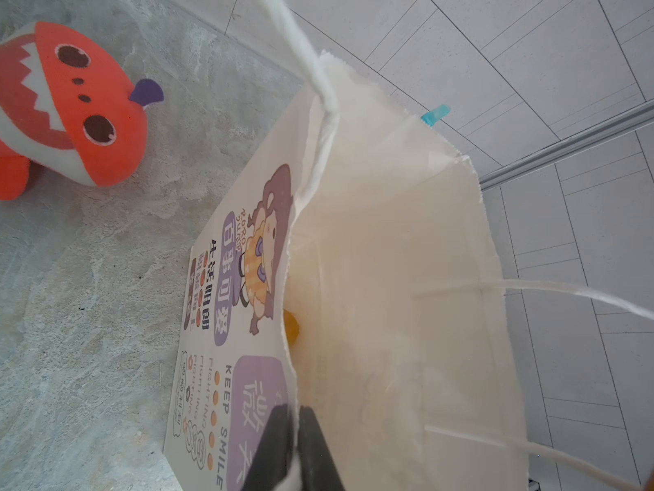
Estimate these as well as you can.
The surface at (318, 389) is how far from the surface at (280, 218)? (in millimetres) No need to be exact. Reply in plain English. Answer: The distance from the surface at (280, 218) to the surface at (318, 389) is 210 mm.
Camera distance of the surface at (56, 132)? (in millimetres) No need to be exact. Reply in plain English. Answer: The surface at (56, 132) sits 197 mm from the camera.
Which of the surface at (225, 430) and the surface at (318, 389) is at the greater distance from the camera? Reply in plain English. Answer: Given the surface at (225, 430) and the surface at (318, 389), the farther one from the lens is the surface at (318, 389).
